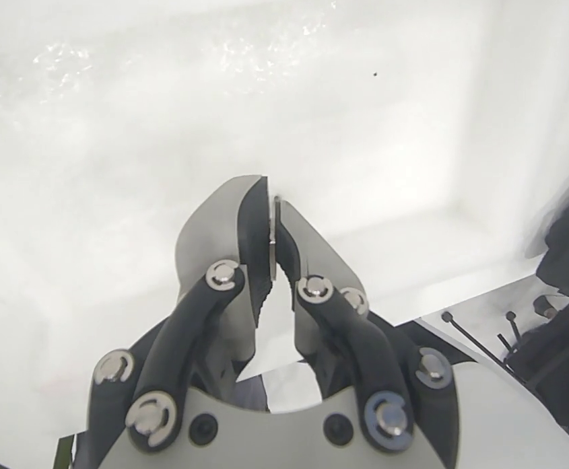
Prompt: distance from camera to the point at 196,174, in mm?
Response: Roughly 155 mm from the viewpoint.

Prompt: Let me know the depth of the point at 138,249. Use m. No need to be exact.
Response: Around 0.17 m.

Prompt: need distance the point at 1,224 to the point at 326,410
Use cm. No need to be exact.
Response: Roughly 17 cm.

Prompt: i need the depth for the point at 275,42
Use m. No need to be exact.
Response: Somewhere near 0.13 m.

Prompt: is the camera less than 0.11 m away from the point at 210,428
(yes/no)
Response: Yes.

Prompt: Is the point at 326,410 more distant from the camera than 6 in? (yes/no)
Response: No.

